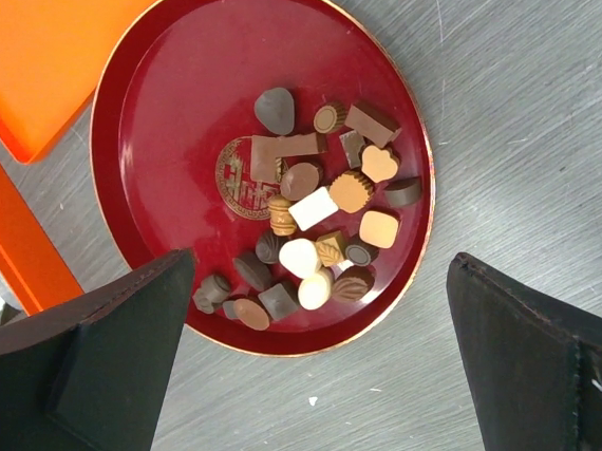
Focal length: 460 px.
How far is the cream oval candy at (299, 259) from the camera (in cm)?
35.6
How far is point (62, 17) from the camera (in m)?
0.405
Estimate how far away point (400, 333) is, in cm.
37.2
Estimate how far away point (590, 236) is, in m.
0.304
